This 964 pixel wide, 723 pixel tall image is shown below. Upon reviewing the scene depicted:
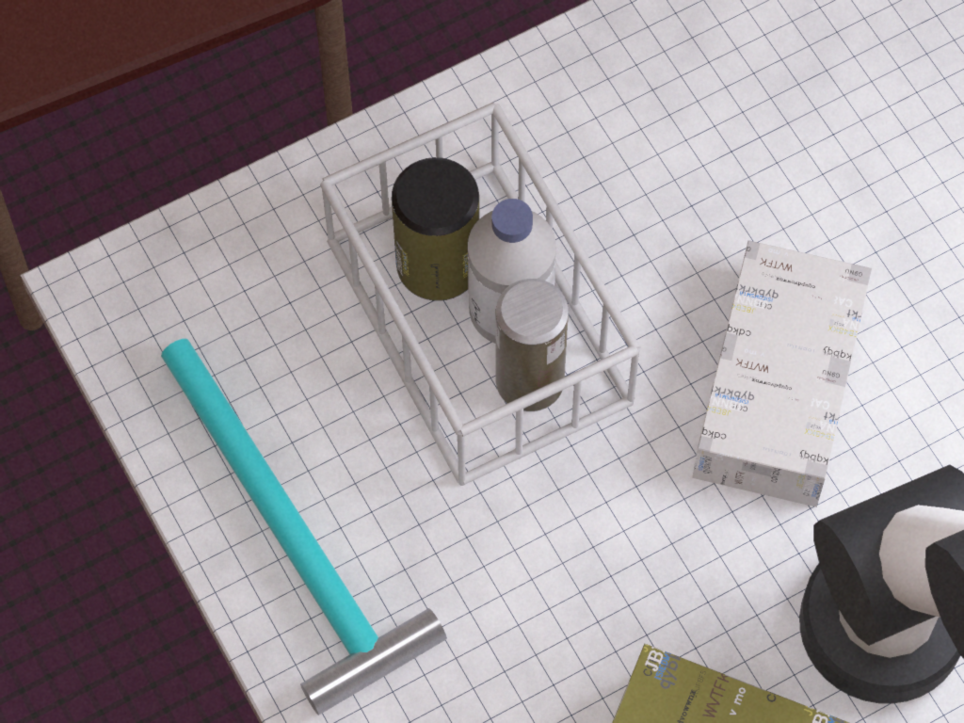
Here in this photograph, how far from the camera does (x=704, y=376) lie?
216.4 cm

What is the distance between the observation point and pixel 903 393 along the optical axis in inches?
84.93

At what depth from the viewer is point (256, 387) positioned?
85.10 inches

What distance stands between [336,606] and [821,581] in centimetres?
35.8

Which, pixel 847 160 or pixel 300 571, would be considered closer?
pixel 300 571

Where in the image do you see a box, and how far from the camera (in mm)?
(781, 374), 2099 mm

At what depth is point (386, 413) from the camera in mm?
2152

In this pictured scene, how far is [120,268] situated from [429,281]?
9.82 inches

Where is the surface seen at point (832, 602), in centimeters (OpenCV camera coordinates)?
(25.7, 17.7, 205.1)

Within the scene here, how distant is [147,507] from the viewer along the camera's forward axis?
83.57 inches

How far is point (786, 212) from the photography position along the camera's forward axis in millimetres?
2222

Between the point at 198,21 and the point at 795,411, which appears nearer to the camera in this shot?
the point at 795,411

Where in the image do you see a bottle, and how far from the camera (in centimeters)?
(506, 258), 206.2 centimeters

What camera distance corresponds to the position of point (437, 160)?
2.104 metres

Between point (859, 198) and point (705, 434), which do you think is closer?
point (705, 434)

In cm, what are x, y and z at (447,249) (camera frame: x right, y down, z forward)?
(-2.6, -8.5, 210.6)

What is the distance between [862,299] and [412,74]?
3.877ft

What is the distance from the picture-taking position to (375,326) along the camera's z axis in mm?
2173

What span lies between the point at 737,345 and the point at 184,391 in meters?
0.423
